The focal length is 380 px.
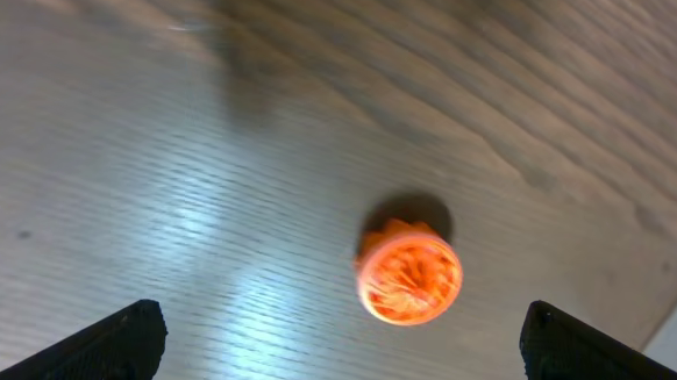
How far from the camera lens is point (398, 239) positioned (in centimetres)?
18.5

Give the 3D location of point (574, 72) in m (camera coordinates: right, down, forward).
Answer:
(0.120, -0.060, 0.191)

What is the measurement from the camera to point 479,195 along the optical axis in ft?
0.68

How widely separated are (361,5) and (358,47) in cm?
1.7

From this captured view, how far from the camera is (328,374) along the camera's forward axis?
0.23m

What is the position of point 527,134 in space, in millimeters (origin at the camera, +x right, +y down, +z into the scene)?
(100, -30, 199)

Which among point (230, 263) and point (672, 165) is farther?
point (672, 165)

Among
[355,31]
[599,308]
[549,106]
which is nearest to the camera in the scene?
[355,31]

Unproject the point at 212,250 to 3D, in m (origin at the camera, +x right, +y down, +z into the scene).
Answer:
(-0.065, 0.031, 0.193)

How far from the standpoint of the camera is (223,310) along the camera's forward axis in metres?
0.21

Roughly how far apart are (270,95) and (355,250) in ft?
0.30

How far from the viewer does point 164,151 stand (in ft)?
0.57

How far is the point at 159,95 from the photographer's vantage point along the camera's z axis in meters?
0.16

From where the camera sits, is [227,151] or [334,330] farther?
[334,330]

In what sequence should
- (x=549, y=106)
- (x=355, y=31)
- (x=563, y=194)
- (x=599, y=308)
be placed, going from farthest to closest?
(x=599, y=308)
(x=563, y=194)
(x=549, y=106)
(x=355, y=31)

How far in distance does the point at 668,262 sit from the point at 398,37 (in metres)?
0.23

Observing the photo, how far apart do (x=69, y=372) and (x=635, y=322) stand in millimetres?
328

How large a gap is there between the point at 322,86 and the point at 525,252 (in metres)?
0.15

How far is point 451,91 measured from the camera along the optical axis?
0.18m

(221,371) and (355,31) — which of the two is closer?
(355,31)

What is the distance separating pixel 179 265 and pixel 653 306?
1.012 feet

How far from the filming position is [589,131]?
20.5cm

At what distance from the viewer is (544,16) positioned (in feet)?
0.59
